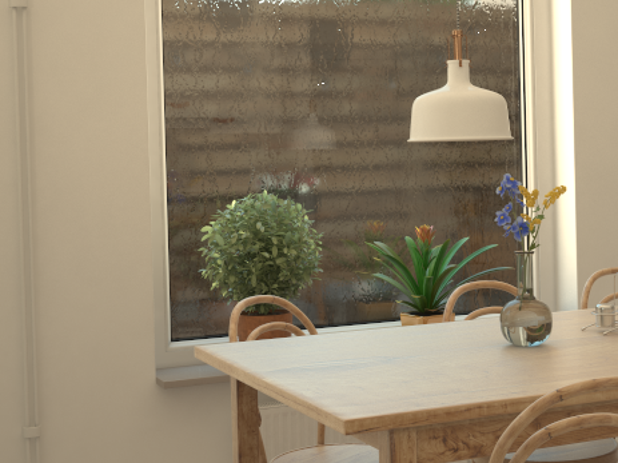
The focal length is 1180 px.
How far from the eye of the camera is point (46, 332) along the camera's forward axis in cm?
356

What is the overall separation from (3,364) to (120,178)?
64 centimetres

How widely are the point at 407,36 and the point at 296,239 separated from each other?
96 cm

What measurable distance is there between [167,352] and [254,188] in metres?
0.61

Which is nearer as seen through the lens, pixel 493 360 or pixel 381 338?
pixel 493 360

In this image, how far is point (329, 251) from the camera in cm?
407

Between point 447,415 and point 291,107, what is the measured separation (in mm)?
2097

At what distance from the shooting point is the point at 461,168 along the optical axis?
425 cm

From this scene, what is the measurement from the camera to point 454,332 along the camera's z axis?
2.88 meters

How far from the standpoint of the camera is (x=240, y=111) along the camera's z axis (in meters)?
3.93

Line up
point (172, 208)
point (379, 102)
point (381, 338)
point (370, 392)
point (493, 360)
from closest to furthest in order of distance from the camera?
1. point (370, 392)
2. point (493, 360)
3. point (381, 338)
4. point (172, 208)
5. point (379, 102)

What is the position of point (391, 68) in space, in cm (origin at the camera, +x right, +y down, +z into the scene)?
(29, -57, 413)

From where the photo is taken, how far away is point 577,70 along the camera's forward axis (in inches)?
165

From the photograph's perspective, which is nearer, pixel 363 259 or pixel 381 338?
pixel 381 338

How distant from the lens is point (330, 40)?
4.04 metres

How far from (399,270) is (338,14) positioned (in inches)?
35.7

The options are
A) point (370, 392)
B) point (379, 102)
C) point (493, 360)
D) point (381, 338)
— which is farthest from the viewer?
point (379, 102)

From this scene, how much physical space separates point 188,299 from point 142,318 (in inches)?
10.4

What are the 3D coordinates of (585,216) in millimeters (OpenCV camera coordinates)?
(1002, -53, 4246)

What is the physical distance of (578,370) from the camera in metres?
2.34

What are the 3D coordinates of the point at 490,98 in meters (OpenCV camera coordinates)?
(0.38, -0.28, 2.46)

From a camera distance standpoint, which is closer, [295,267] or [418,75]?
[295,267]
